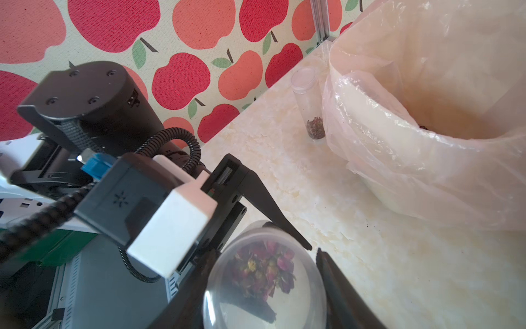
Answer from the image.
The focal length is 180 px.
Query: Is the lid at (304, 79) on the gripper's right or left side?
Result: From the hand's current position, the lid at (304, 79) is to the right.
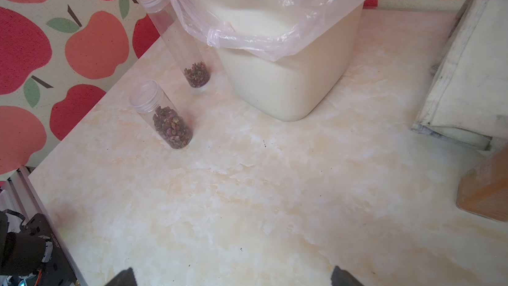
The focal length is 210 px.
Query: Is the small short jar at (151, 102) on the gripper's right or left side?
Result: From the hand's current position, the small short jar at (151, 102) is to the left.
